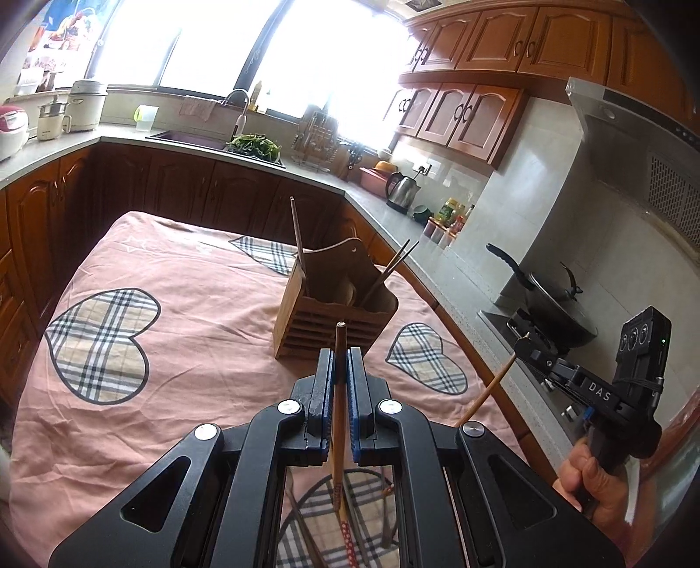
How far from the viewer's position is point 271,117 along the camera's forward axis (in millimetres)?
1501

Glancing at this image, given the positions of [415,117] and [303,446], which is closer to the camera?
[303,446]

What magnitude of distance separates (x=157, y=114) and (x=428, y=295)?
6.267ft

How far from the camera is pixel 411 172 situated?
1782mm

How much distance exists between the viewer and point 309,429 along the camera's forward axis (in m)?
0.07

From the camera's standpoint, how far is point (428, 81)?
1.24m

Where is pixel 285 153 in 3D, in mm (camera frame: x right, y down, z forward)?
(-350, -903, 1653)

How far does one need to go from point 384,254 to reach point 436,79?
3.819ft

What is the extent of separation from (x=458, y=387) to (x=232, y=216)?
1.29 metres

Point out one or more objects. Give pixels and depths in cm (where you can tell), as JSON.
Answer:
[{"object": "pink-clothed bench", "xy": [174, 375], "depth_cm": 26.9}, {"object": "leftover utensils", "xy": [345, 524]}, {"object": "wooden utensil holder", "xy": [334, 321]}]

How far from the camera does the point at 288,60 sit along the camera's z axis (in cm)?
142.1

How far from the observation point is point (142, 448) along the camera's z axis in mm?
180

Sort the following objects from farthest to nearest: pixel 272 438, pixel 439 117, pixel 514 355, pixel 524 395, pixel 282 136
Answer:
pixel 282 136 > pixel 439 117 > pixel 524 395 > pixel 514 355 > pixel 272 438

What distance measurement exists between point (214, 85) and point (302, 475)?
216.3 cm

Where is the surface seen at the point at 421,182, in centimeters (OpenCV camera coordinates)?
(57.2, -70.2, 167.0)

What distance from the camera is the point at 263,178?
4.088ft

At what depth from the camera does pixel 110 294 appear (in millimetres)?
303

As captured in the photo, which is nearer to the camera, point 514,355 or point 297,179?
point 514,355
